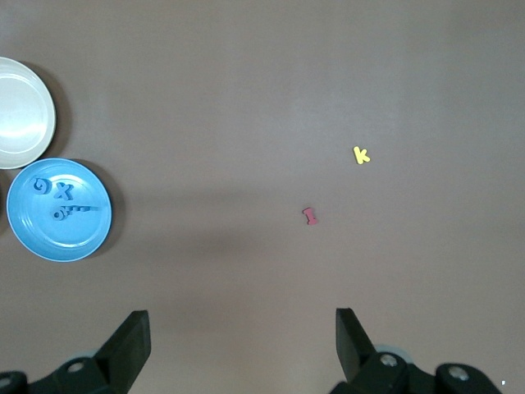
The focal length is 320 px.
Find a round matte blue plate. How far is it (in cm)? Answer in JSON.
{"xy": [59, 205], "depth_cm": 61.1}
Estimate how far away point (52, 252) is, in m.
0.614
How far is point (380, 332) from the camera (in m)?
0.640
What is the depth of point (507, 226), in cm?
60.6
